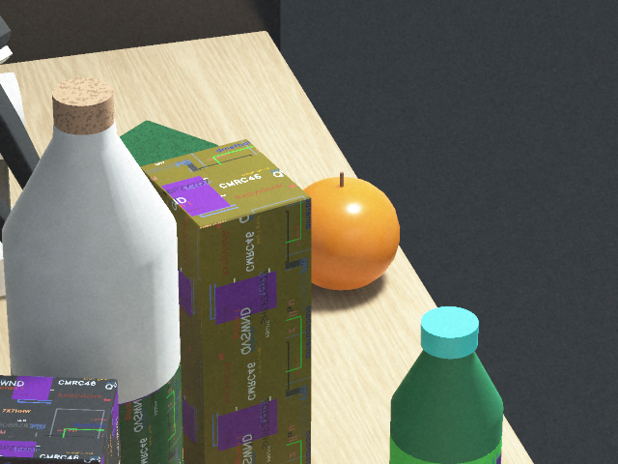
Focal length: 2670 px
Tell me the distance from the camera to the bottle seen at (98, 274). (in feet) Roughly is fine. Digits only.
4
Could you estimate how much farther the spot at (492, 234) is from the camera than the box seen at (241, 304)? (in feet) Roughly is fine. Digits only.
7
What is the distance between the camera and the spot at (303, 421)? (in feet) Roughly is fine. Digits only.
5
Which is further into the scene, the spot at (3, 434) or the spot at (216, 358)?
spot at (216, 358)
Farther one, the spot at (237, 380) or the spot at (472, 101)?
spot at (472, 101)
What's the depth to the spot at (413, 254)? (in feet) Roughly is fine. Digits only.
12
